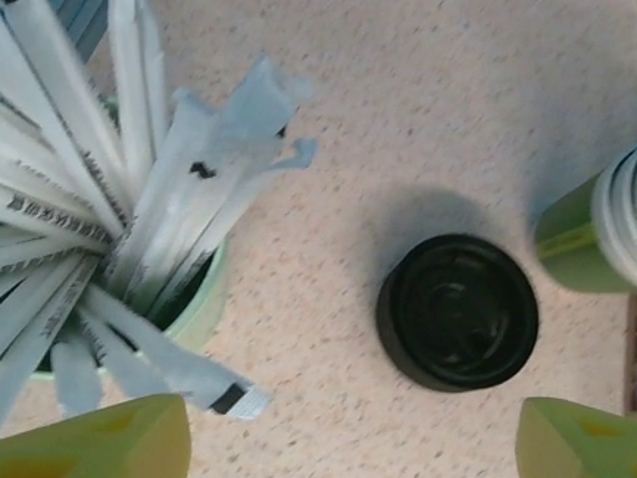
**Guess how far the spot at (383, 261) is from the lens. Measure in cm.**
Roughly 38.2 cm from the viewpoint.

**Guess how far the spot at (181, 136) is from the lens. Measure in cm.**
Roughly 18.4 cm from the viewpoint.

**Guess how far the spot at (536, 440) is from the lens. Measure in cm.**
Roughly 8.4 cm from the viewpoint.

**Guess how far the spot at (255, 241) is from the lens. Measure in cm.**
Roughly 37.3 cm from the viewpoint.

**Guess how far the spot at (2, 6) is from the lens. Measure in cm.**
Roughly 16.8 cm from the viewpoint.

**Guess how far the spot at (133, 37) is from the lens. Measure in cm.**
Roughly 18.1 cm from the viewpoint.

